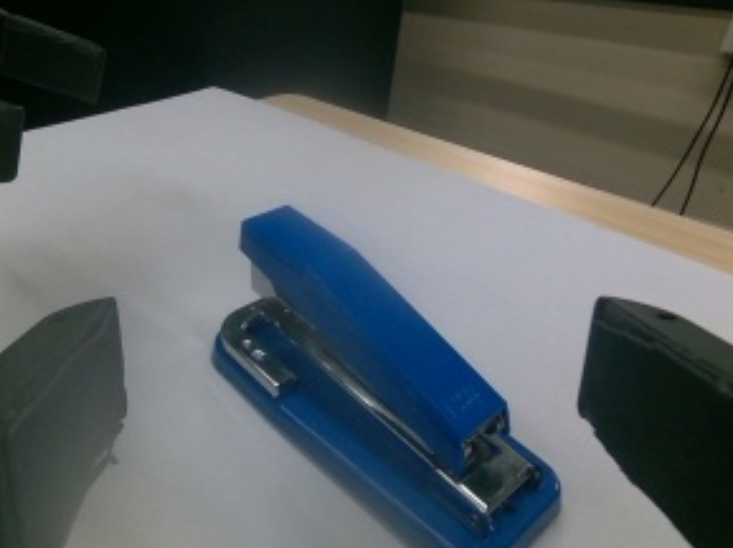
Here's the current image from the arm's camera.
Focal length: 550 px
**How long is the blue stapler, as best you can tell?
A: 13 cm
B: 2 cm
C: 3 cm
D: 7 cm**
A

